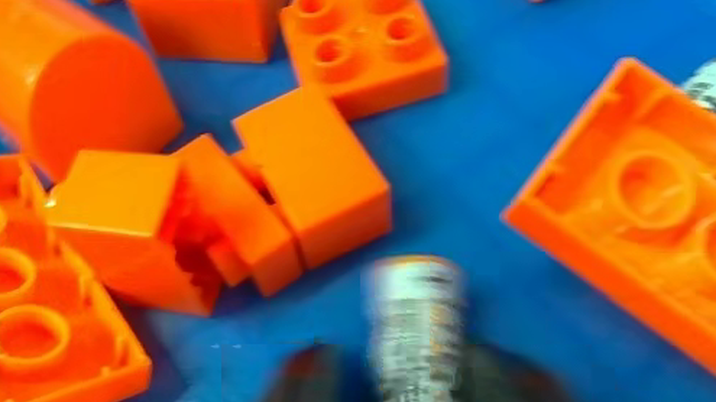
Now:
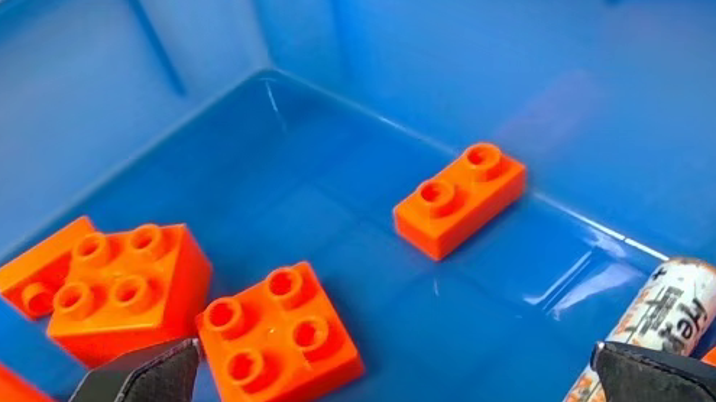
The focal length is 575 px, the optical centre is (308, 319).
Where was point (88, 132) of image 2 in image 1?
out of view
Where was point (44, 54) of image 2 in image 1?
out of view
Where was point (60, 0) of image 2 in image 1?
out of view
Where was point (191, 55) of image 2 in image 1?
out of view
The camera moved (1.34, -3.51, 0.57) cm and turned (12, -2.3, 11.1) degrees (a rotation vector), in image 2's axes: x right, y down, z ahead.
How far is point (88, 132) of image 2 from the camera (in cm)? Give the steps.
Match in image 1: out of view, so can't triangulate
Depth by eye ~ 18.7 cm
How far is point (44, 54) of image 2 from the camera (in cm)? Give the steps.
Match in image 1: out of view, so can't triangulate
Depth by eye ~ 16.9 cm
